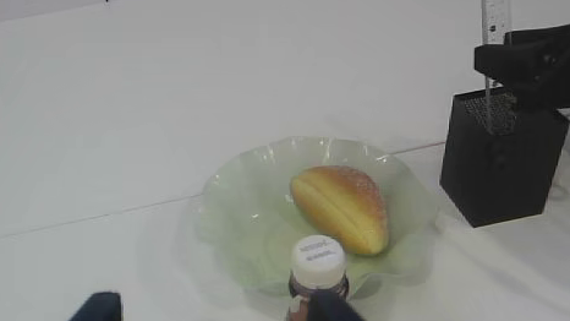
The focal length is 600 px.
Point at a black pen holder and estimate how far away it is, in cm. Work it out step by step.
Position in the image: (500, 158)
Endpoints: (490, 223), (511, 108)
Apparent size = √((511 − 490)² + (223 − 108)²) = 117 px
True size ≈ 10.9 cm
Distance = focal length × true size ÷ apparent size = 600 × 10.9 ÷ 117 = 55.9 cm
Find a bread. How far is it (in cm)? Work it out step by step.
Position in the image: (338, 197)
Endpoints: (309, 169), (385, 246)
Apparent size = √((385 − 309)² + (246 − 169)²) = 108 px
True size ≈ 10.2 cm
Distance = focal length × true size ÷ apparent size = 600 × 10.2 ÷ 108 = 56.7 cm
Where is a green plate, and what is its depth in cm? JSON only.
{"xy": [251, 219], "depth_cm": 60.9}
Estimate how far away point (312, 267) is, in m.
0.355
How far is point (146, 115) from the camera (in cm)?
81.1
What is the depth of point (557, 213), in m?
0.574
